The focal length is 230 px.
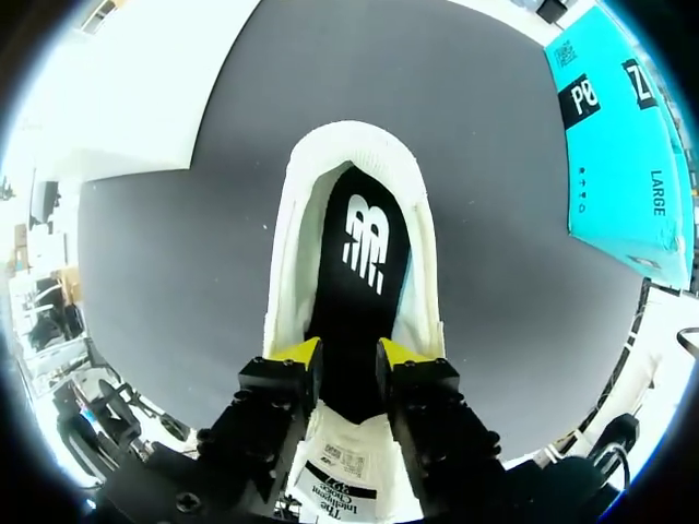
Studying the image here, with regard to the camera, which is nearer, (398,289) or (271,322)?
(271,322)

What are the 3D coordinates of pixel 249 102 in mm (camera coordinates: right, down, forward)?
(-99, -151, 172)

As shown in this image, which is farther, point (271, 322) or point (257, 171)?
point (257, 171)

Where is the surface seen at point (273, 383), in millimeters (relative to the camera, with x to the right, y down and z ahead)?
(-29, 47, 74)

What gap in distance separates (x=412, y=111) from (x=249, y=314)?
236 mm

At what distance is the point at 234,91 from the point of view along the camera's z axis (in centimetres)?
17.0

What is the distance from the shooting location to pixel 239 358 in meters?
0.21

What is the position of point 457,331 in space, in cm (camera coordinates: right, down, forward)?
(9.8, 6.8, 19.0)

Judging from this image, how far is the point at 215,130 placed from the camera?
177 mm

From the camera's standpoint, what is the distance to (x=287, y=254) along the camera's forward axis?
10.2cm

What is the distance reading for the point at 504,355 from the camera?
0.628 ft

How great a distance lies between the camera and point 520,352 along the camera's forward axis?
0.19 metres

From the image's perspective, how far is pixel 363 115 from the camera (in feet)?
0.56

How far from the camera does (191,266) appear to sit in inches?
7.74

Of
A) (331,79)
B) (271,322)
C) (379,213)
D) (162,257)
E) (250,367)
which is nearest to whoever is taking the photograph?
(250,367)

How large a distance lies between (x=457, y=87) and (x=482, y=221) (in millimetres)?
133

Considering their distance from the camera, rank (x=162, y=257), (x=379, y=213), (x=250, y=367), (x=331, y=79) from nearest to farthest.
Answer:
(x=250, y=367)
(x=379, y=213)
(x=331, y=79)
(x=162, y=257)

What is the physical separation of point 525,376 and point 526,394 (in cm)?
4.2

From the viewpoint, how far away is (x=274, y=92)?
0.557 feet

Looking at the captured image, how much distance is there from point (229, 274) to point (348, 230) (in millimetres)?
127

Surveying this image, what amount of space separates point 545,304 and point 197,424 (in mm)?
512

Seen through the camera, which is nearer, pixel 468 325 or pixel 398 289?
pixel 398 289

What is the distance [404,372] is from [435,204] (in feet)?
0.46
